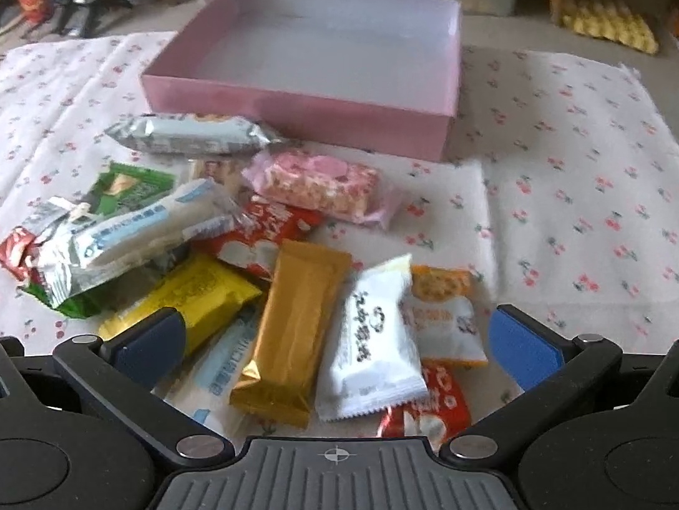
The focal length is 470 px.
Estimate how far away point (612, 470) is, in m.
0.046
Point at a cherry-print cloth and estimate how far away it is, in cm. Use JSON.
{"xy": [567, 199], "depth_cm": 31.4}
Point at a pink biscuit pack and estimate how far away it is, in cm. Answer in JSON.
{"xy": [349, 191], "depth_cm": 29.1}
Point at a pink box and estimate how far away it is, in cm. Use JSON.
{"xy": [352, 67], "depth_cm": 42.3}
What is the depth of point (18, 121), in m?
0.394
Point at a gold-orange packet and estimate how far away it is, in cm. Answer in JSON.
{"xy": [276, 383], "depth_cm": 21.2}
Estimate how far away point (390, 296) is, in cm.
23.4
